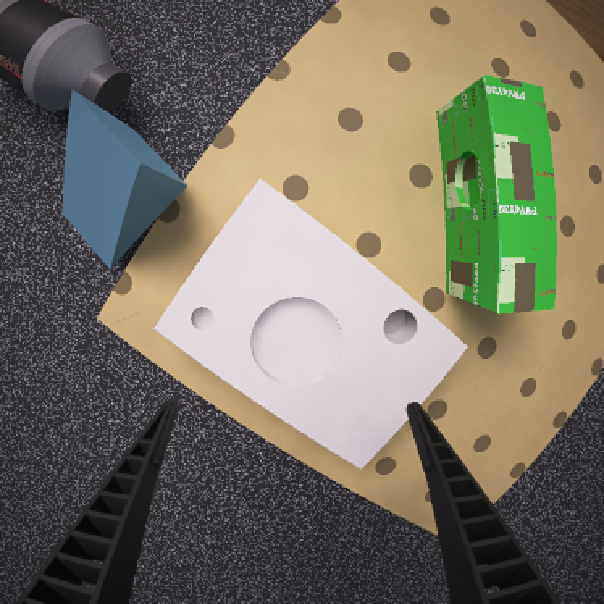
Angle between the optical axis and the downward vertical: 10 deg
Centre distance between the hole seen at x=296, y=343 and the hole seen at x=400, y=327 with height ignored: 5.8 cm
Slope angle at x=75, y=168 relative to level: 47 deg
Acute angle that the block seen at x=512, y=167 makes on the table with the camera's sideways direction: 87 deg
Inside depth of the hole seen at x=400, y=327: 2.2 cm
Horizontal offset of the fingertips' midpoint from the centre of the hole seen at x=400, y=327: 6.3 cm
